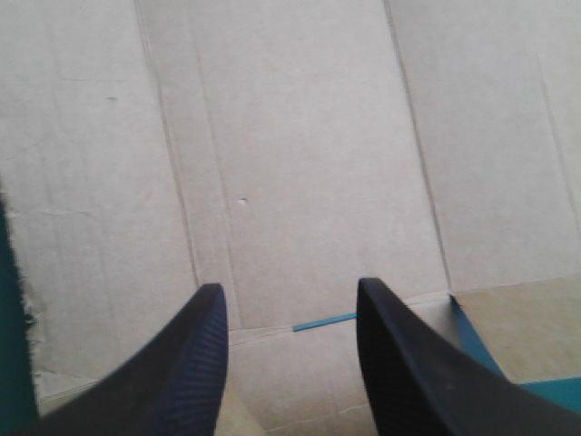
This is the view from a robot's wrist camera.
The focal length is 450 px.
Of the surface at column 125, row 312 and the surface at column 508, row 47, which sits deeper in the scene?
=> surface at column 508, row 47
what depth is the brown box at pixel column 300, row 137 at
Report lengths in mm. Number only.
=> 324
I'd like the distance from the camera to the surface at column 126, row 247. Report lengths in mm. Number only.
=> 292
